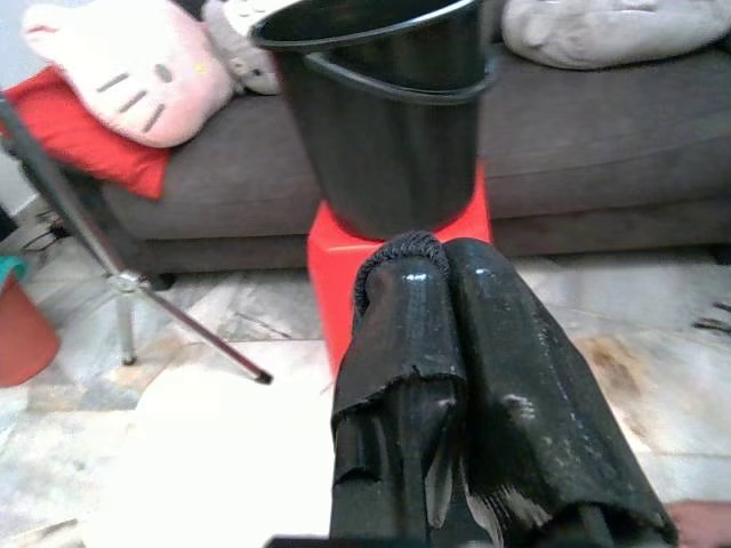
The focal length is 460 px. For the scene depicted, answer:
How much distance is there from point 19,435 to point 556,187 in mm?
1330

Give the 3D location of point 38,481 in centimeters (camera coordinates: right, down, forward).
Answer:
(-70.0, 46.0, 98.8)

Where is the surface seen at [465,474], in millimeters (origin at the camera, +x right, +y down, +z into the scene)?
(14, 30, 66)

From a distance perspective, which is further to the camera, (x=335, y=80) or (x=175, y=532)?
(x=175, y=532)

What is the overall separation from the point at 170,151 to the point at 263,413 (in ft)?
2.057

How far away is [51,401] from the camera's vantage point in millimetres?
1151

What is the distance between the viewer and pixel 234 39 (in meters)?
1.096

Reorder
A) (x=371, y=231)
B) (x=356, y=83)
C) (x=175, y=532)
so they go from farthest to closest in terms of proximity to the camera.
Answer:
(x=175, y=532) > (x=371, y=231) > (x=356, y=83)

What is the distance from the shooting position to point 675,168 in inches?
34.06

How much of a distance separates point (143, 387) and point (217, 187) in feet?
1.732

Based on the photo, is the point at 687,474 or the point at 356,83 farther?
the point at 687,474

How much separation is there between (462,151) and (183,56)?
75.3 cm

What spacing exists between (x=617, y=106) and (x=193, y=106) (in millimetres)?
870

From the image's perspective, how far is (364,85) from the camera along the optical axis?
0.496 meters

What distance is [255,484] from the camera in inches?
35.04

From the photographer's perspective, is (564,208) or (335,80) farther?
(564,208)

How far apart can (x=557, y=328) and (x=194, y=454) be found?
1049 mm

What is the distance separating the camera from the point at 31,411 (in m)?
1.138

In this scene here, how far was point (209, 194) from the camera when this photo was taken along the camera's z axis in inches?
41.16

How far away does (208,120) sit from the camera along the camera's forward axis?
1.096 m

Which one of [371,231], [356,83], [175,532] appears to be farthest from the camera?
[175,532]

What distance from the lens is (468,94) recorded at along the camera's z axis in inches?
21.14

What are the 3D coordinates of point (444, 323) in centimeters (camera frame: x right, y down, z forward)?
(1.1, 0.8, 6.5)
